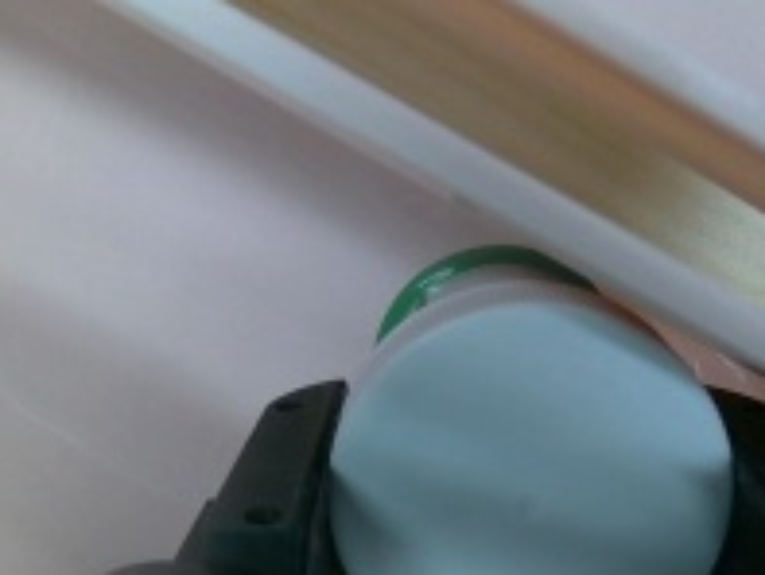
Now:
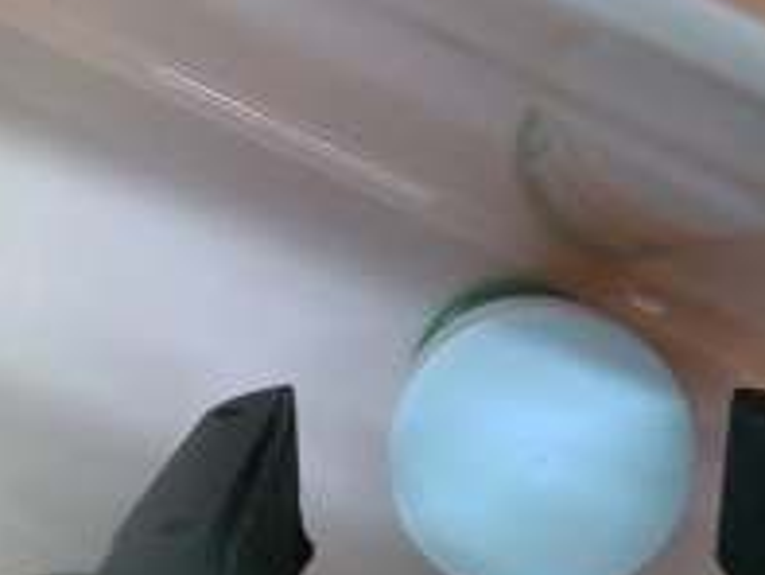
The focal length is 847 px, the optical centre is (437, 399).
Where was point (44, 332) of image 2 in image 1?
[44, 245]
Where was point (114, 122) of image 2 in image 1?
[114, 56]
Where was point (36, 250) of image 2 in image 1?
[39, 170]
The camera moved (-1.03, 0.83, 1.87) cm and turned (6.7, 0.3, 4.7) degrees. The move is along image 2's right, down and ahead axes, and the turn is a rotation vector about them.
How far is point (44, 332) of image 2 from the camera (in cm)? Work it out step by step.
In image 1: (44, 245)
Lens distortion: small
With the camera's turn undone = (44, 245) rotated by (-6.7, -0.3, -4.7) degrees = (36, 378)
Shift in y = 378 − 332 = 46 px
Pixels from centre = 378 − 399 = -21 px
Depth = (focal length × move down − pixels from centre × move ahead) / shift = (847 × 0.83 − (-21) × 1.87) / 46 = (703.01 − (-39.27)) / 46 = 742.28 / 46 = 16.1 cm
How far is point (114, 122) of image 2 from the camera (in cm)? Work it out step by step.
In image 1: (114, 56)
Lens distortion: small
With the camera's turn undone = (114, 56) rotated by (-6.7, -0.3, -4.7) degrees = (99, 192)
Shift in y = 192 − 122 = 70 px
Pixels from centre = 192 − 399 = -207 px
Depth = (focal length × move down − pixels from centre × move ahead) / shift = (847 × 0.83 − (-207) × 1.87) / 70 = (703.01 − (-387.09)) / 70 = 1090.1 / 70 = 15.6 cm
